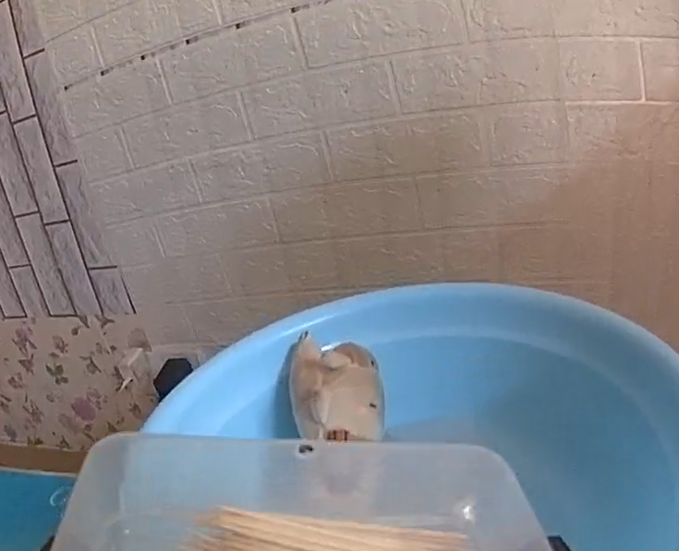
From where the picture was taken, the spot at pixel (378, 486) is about 4 inches away.
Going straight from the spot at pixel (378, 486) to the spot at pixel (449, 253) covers 25 inches.
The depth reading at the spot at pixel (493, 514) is 4 inches.
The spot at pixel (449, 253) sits 29 inches from the camera.
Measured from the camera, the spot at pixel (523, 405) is 12 inches away.
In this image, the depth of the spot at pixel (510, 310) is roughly 12 inches.
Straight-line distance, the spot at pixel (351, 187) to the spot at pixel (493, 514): 25 inches.
